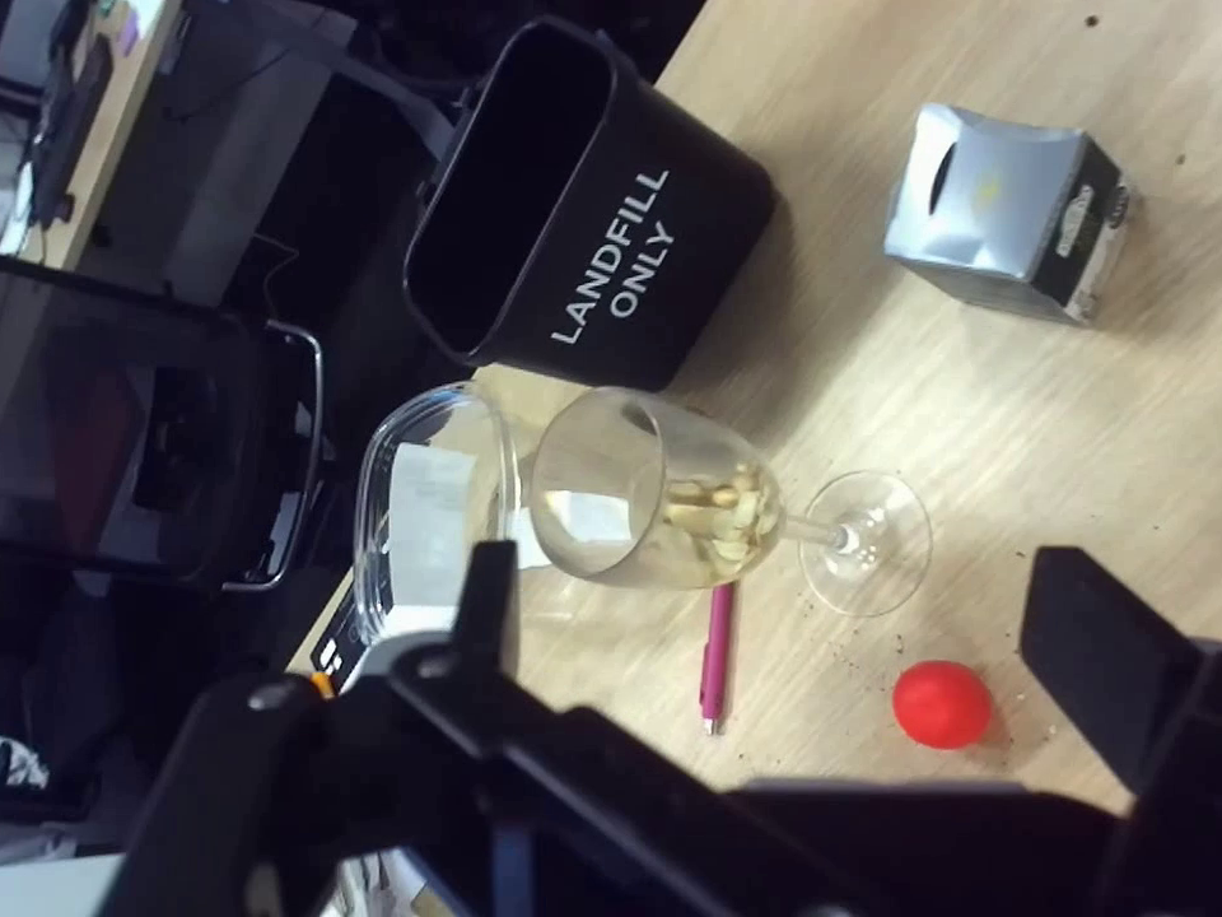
<question>Tell me the width of the black bin in the real world. I need it in m. Round it.</question>
<answer>0.19 m</answer>
<question>Estimate how far the black bin near (601, 205) lies from the pink pen near (714, 660) in the physical scene. I need it in m. Round it.</question>
<answer>0.28 m</answer>
